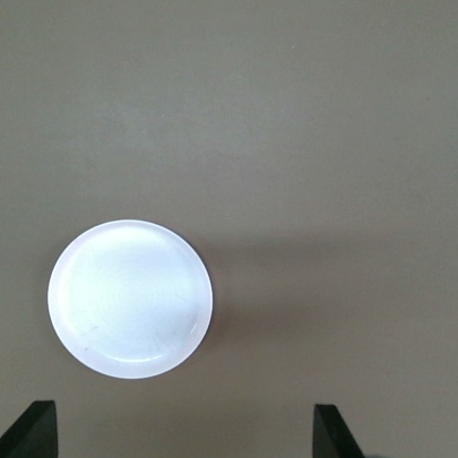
camera-to-pink plate at [130, 297] distance:
0.512 m.
the pink plate at [130, 297] offset left or right of the jaws:
Left 0.087 m.
